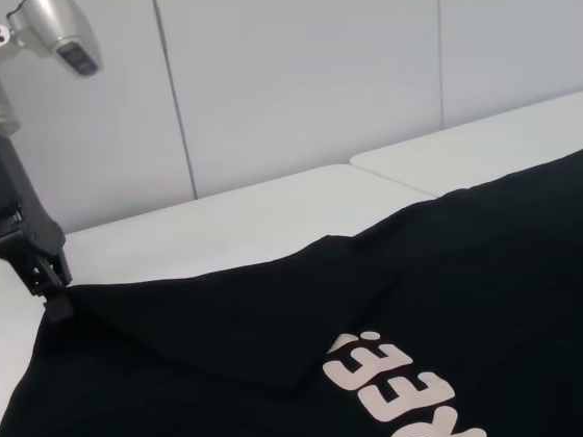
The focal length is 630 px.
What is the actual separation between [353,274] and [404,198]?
19.0cm

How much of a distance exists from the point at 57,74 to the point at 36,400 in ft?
1.30

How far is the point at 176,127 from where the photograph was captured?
29.94 inches

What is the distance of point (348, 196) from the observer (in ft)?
2.35

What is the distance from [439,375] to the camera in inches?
15.03

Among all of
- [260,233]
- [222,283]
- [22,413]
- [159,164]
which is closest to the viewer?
[22,413]

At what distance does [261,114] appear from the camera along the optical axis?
80.2 centimetres

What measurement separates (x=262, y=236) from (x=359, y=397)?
0.29 metres

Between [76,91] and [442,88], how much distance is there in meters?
0.50

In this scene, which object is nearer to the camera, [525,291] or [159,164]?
[525,291]

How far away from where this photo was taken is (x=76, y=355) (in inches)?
17.72

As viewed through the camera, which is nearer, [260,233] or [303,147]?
[260,233]

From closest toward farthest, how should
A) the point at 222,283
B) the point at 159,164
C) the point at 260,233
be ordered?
the point at 222,283 < the point at 260,233 < the point at 159,164

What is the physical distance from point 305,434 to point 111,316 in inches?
7.78

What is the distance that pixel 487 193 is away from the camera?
658 millimetres

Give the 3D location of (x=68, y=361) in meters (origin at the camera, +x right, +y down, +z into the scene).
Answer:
(-0.154, 0.099, 0.445)

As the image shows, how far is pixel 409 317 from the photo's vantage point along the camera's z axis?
0.45 m

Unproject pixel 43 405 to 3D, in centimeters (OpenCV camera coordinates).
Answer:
(-15.6, 11.8, 40.5)

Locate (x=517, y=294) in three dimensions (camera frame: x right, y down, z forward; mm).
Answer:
(166, 56, 458)

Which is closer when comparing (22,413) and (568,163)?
(22,413)

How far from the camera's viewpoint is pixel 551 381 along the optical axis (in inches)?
14.25

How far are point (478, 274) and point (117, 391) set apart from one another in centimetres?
28.1

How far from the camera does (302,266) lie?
54.4cm
